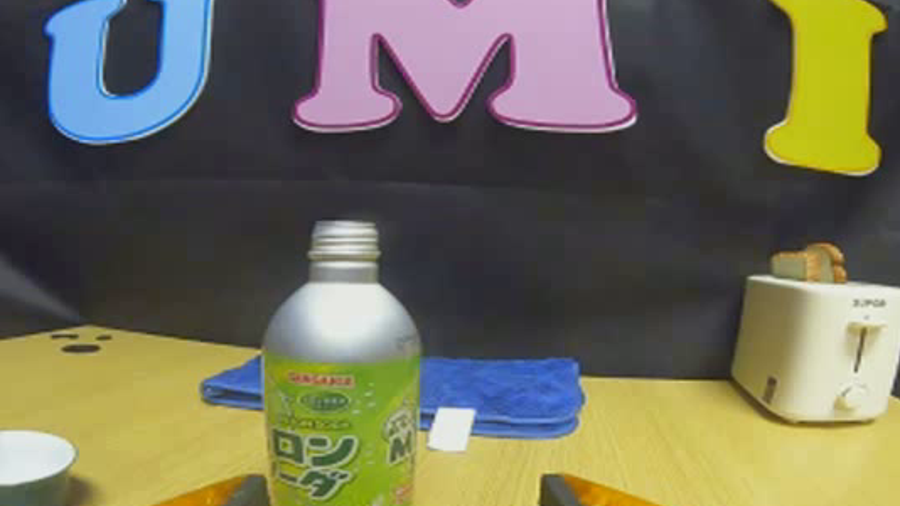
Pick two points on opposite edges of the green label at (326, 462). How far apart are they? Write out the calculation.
True size ≈ 6.3 cm
Endpoints: (269, 461), (413, 464)
Size in the image = √((413 − 269)² + (464 − 461)²) = 144 px
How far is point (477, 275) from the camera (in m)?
0.58
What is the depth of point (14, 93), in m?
0.54
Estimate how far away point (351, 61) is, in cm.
53.7
